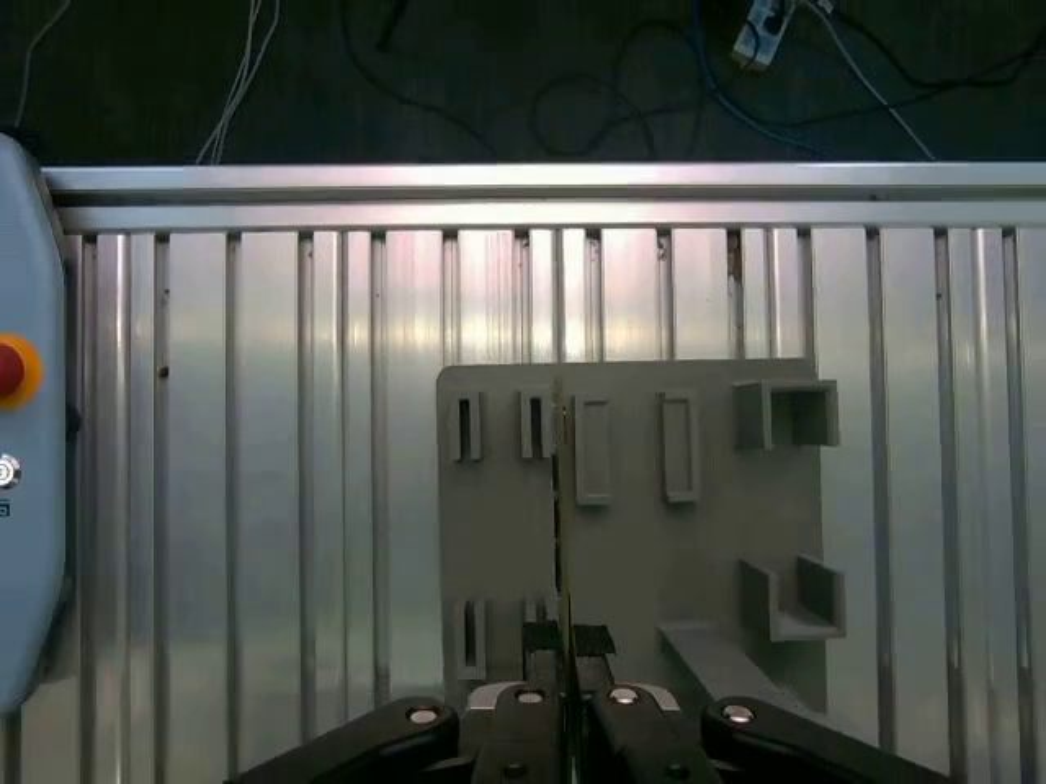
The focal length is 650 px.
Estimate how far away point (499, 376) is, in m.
0.349
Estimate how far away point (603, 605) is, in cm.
34.5
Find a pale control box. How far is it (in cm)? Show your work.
Pixel: (33, 492)
Endpoints: (33, 160), (33, 678)
Size in pixels = 678 - 160 = 518 px
Physical size ≈ 26.7 cm
Depth = focal length · physical size / size in pixels = 650 · 26.7 / 518 = 33.5 cm
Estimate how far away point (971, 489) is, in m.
0.360
